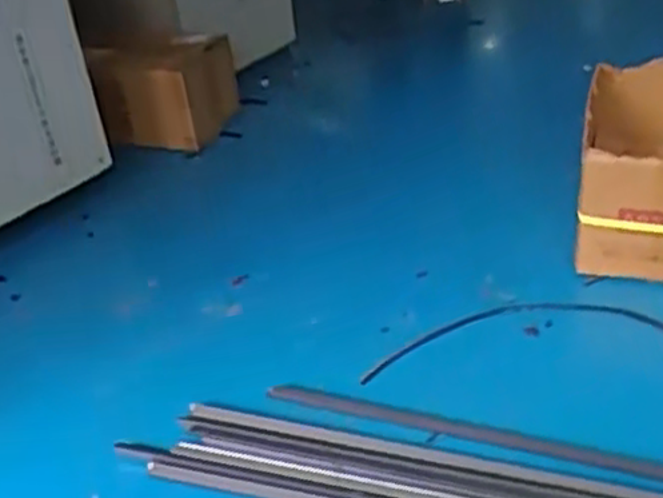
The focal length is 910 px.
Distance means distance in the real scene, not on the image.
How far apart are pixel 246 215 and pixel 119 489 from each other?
57.5 cm

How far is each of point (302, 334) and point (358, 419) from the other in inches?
8.67

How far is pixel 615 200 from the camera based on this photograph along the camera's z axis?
1.238 meters

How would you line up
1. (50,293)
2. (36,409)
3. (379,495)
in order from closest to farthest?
(379,495) < (36,409) < (50,293)

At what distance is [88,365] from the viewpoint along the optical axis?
4.204ft

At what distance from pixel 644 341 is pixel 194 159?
88.4cm

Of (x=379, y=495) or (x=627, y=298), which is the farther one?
(x=627, y=298)

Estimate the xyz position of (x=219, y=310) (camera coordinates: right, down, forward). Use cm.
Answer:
(-15.7, 8.7, 131.6)

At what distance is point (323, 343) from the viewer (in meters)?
1.268

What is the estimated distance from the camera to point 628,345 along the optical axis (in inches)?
46.51

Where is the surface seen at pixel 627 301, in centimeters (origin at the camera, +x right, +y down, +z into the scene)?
(41.5, 7.3, 124.4)

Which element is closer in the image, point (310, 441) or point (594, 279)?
point (310, 441)

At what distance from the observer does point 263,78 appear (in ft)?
6.896

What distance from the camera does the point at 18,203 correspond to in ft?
4.886

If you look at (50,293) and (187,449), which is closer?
(187,449)

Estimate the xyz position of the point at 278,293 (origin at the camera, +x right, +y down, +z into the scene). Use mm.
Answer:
(-78, 66, 1379)

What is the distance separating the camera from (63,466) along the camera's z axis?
1099 mm

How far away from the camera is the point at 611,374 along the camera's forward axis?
113.9 cm

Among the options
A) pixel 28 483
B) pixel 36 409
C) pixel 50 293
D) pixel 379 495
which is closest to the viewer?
pixel 379 495

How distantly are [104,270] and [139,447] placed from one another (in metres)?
0.461

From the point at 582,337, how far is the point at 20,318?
0.809 metres

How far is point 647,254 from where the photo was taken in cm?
125.9

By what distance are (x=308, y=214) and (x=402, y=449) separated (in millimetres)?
541
